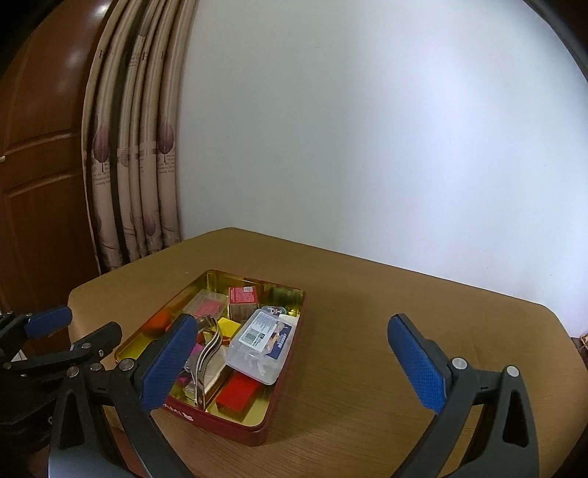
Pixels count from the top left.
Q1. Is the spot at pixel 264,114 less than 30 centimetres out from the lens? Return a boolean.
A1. false

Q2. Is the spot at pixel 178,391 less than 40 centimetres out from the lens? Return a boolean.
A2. true

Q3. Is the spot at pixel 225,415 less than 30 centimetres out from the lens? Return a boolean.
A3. true

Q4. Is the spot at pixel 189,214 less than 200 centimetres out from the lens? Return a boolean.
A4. true

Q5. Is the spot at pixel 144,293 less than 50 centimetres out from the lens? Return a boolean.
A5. true

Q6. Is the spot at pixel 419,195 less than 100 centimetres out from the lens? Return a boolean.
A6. true

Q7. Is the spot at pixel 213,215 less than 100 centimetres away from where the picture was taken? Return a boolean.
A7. true

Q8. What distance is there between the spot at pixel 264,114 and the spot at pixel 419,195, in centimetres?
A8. 50.5 centimetres

